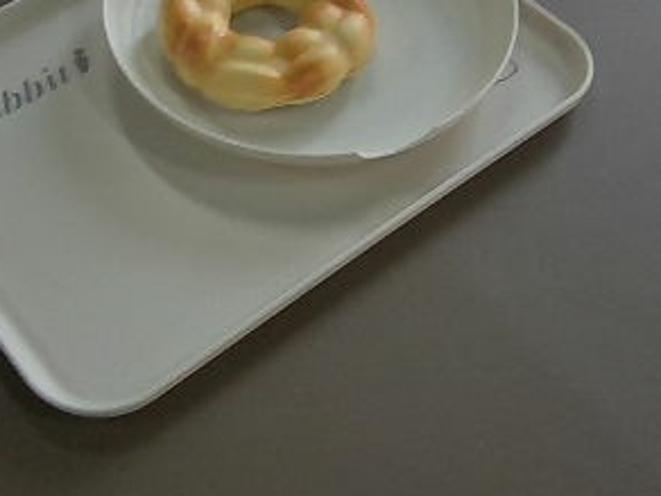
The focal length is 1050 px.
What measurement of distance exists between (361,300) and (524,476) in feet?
0.313

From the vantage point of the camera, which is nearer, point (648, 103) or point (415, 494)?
point (415, 494)

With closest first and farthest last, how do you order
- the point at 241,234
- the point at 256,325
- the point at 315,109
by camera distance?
the point at 256,325 < the point at 241,234 < the point at 315,109

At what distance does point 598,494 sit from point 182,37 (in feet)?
0.870

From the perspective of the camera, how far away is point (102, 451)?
404mm

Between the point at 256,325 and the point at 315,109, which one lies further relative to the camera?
the point at 315,109

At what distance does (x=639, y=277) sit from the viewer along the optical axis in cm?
44.9

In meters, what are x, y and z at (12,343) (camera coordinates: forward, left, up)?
(0.420, 0.126, -0.038)

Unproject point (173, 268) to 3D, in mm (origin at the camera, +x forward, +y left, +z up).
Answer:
(445, 66, -8)

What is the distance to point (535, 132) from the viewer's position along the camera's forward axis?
0.482 m

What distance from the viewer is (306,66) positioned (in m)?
0.472

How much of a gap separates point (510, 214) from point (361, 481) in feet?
0.456

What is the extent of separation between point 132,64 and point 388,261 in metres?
0.155

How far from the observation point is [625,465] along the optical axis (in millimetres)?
404

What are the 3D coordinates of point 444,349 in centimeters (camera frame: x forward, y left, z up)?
(42.9, -4.6, -4.1)

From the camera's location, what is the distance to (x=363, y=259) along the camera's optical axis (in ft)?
1.482

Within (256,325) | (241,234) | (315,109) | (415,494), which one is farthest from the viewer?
(315,109)

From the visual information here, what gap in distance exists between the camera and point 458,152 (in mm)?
481

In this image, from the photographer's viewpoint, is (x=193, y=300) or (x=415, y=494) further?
(x=193, y=300)

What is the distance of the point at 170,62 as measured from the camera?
0.486 metres

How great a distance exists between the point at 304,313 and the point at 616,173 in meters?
0.159

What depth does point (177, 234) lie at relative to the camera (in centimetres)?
45.4

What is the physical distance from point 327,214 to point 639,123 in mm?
157
